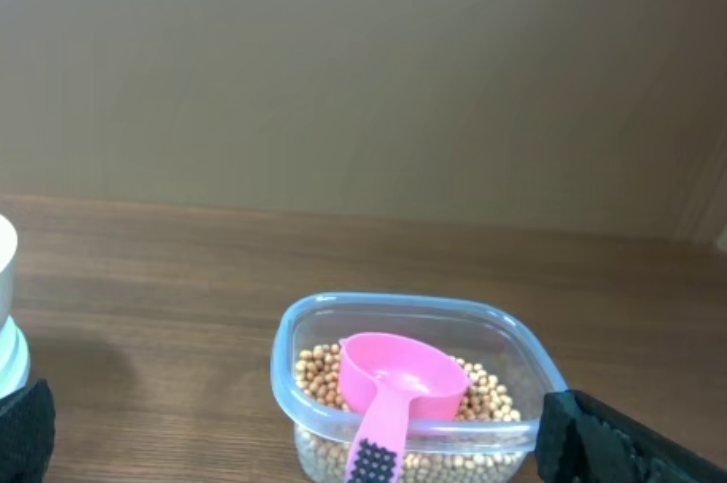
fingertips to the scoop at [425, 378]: 9.4 inches
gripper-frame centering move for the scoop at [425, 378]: right: 2.9 inches, down: 5.7 inches
